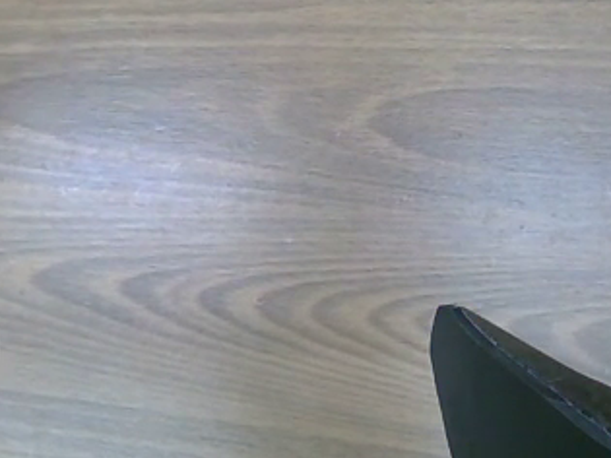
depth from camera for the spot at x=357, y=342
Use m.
0.267 meters.
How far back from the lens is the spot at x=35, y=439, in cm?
27.5 centimeters.
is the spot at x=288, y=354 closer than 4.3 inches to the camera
No.
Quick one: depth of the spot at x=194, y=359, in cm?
27.2 centimeters.
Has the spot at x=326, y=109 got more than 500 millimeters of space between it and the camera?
No.
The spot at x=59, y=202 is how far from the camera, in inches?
11.1 inches.
